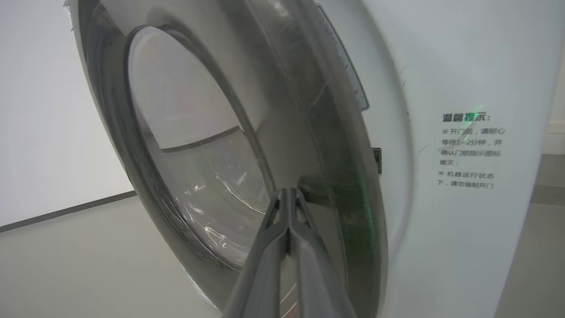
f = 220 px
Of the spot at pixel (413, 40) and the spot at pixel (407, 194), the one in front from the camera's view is the spot at pixel (413, 40).
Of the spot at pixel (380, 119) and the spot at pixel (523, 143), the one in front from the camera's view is the spot at pixel (523, 143).
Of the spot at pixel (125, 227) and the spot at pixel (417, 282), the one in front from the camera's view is the spot at pixel (417, 282).
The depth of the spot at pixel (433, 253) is 151 millimeters.
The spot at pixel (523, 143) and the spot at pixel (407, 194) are 70 millimeters apart.
